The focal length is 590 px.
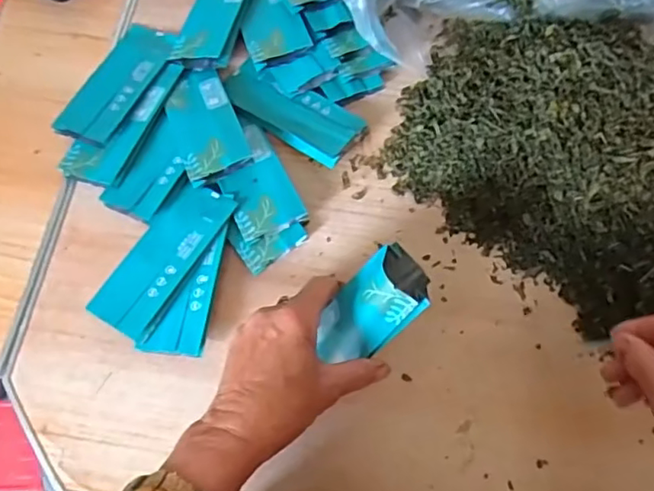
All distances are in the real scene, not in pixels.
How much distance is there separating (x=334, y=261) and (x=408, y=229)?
69mm

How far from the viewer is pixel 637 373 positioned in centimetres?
35.1

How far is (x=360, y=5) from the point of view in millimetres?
481

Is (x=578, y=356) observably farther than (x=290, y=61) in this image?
No

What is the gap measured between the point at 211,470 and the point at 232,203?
0.756 feet

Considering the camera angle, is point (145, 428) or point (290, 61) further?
point (290, 61)

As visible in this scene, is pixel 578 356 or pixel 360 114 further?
pixel 360 114

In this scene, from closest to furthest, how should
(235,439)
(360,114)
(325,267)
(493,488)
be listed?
(235,439), (493,488), (325,267), (360,114)

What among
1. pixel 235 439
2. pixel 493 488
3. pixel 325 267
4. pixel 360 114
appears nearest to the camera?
pixel 235 439

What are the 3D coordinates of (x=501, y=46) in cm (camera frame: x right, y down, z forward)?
(15.5, -17.7, 52.3)

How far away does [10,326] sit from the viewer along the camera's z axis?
0.465 m

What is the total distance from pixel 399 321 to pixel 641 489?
23.2cm

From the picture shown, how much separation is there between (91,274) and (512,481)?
0.361 metres

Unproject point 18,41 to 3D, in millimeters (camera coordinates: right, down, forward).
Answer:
(-293, -194, 561)

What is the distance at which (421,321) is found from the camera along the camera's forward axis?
1.530 feet

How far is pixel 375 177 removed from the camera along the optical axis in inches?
20.09

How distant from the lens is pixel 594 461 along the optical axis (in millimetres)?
438

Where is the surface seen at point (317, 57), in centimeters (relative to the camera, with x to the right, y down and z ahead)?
(-0.8, -16.7, 52.4)

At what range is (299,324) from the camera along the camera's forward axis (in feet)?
1.186

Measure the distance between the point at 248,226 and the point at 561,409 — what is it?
280mm

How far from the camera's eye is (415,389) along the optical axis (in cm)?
45.0

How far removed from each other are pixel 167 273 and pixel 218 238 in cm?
4.8

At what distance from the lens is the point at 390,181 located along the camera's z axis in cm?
50.9
